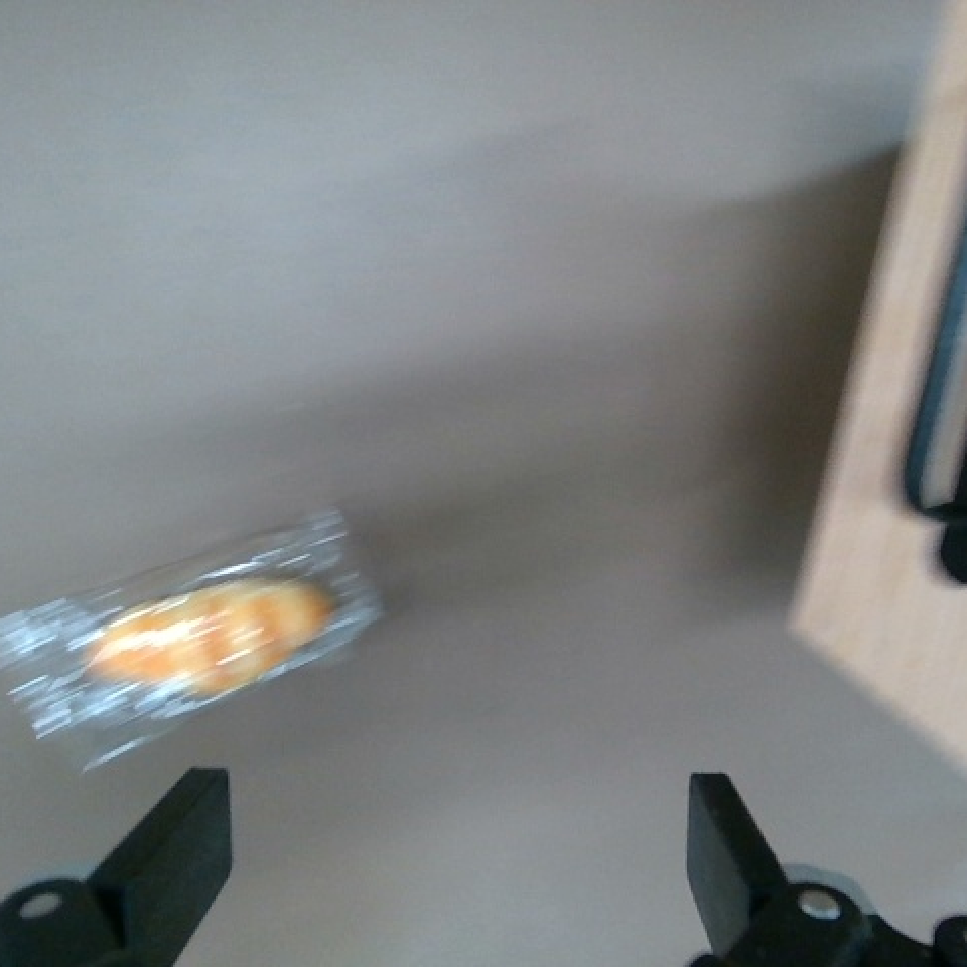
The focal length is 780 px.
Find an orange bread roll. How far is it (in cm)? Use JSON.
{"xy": [212, 639], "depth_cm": 47.0}
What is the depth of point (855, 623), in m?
0.36
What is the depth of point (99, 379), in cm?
44.1
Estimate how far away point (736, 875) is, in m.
0.11
